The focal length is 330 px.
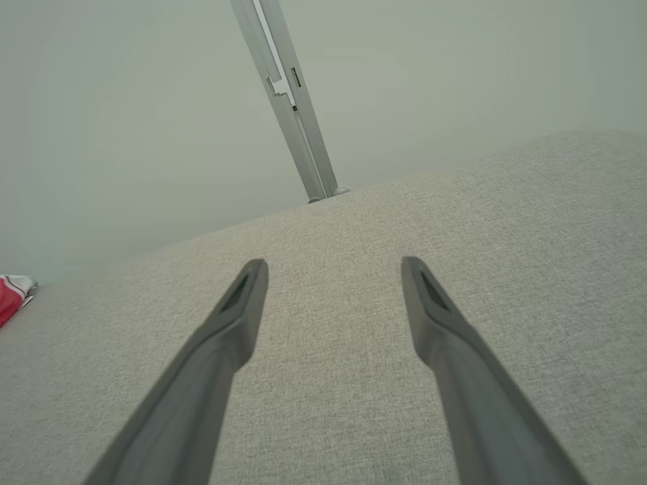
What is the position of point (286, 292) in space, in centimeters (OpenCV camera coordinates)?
(-3.4, 4.6, 30.2)

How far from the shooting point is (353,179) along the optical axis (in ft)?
2.482

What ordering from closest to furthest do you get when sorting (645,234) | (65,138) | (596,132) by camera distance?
(645,234)
(596,132)
(65,138)

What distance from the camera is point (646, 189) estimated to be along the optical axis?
283 mm

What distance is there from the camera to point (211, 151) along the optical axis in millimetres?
710

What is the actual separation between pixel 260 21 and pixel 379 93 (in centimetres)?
25.4

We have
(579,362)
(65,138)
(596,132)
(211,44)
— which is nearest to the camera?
(579,362)

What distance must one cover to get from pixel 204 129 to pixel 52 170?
38.1 centimetres

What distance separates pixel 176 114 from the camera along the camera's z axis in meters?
0.665

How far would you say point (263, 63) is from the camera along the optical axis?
2.019 feet

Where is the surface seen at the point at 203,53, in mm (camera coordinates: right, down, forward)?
(-223, -351, 602)

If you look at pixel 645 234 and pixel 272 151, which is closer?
pixel 645 234

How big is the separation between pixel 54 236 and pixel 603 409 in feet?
3.536

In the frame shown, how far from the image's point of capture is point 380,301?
262 mm

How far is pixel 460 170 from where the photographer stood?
0.416 metres

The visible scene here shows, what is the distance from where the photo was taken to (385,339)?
9.16 inches

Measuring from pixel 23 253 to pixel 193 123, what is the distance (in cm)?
63.6

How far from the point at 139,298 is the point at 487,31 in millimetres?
704

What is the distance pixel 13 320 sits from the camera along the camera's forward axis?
458mm

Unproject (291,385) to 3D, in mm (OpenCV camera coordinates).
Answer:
(-22, 98, 225)

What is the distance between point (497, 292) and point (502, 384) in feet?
0.641

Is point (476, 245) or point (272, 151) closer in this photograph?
point (476, 245)
